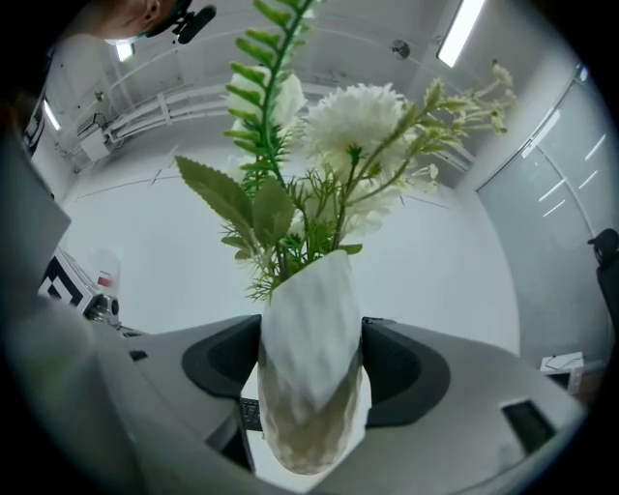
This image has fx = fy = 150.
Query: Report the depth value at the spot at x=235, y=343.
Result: 5.6 cm.
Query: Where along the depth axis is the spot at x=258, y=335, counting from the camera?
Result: 7.5 cm.
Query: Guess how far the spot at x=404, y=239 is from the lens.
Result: 121.8 cm.
